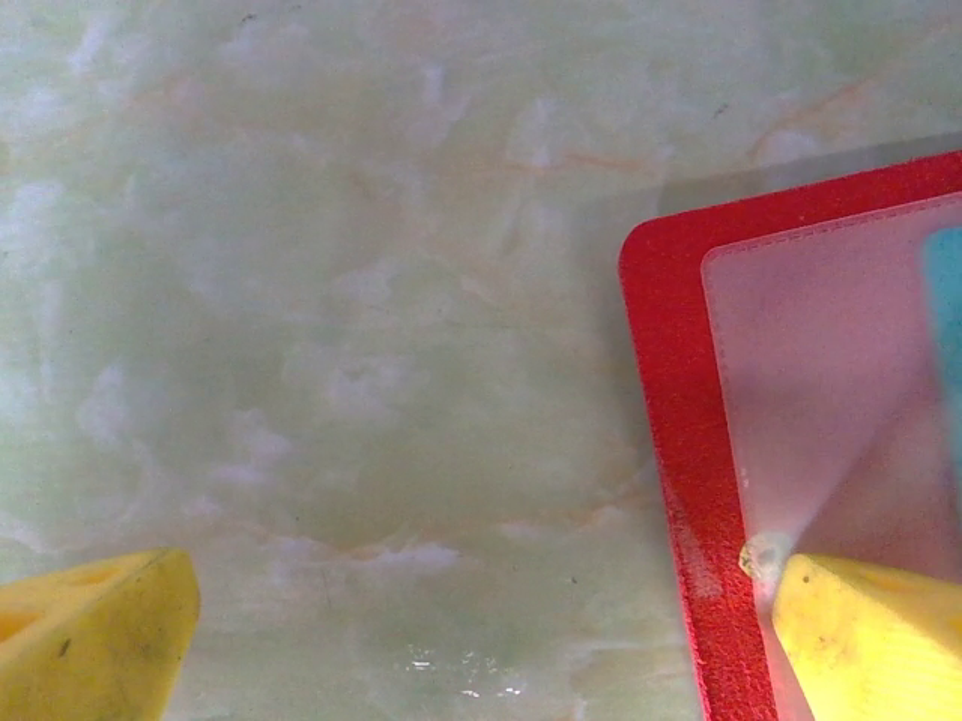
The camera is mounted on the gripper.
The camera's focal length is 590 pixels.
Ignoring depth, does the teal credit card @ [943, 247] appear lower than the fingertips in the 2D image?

No

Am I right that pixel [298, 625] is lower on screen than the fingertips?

Yes

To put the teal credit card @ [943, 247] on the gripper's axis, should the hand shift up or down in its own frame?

Up

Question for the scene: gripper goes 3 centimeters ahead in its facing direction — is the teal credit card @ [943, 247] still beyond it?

No

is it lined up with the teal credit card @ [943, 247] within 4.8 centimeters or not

No

